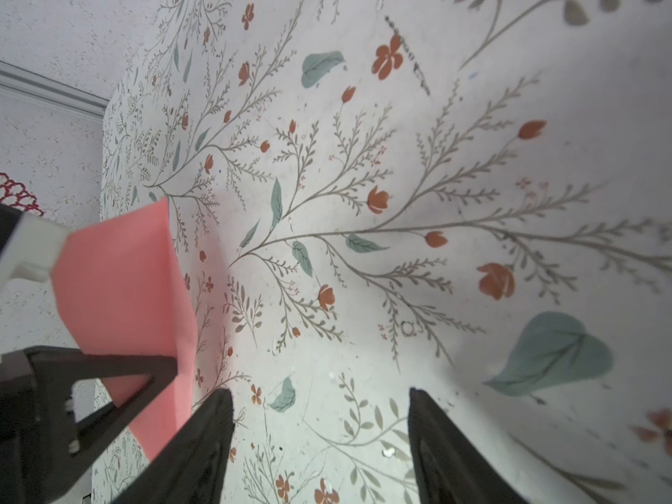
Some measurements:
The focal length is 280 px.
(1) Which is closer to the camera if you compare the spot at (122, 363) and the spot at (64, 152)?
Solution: the spot at (122, 363)
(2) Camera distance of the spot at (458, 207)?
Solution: about 10.7 centimetres
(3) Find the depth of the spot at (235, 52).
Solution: about 21.2 centimetres
